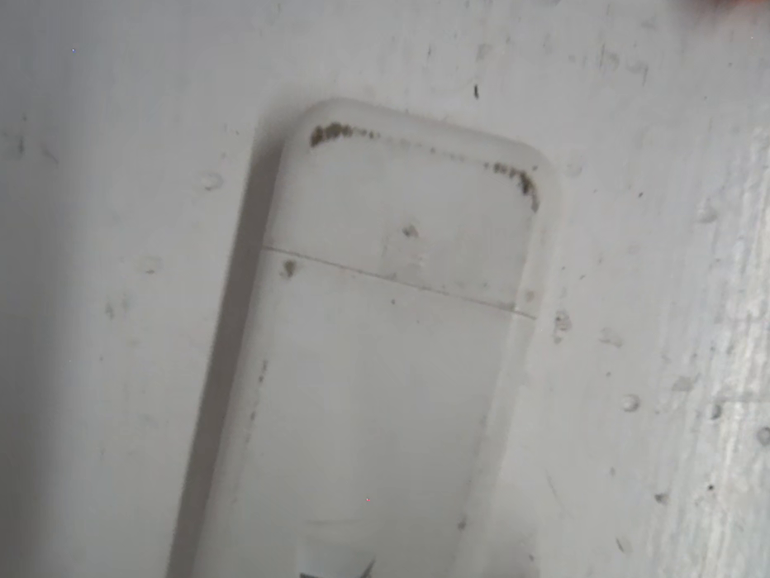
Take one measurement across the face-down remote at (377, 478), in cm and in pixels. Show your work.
True size ≈ 6.4 cm
Opposite edges: (194, 434), (491, 506)
Apparent size = √((491 - 194)² + (506 - 434)²) = 306 px
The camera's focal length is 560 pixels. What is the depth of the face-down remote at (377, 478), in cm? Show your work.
Distance = focal length × true size / apparent size = 560 × 6.4 / 306 = 11.7 cm
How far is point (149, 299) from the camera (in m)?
0.12
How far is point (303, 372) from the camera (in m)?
0.10
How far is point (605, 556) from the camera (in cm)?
11.9
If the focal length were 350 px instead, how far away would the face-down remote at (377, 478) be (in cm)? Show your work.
Distance = focal length × true size / apparent size = 350 × 6.4 / 306 = 7.3 cm
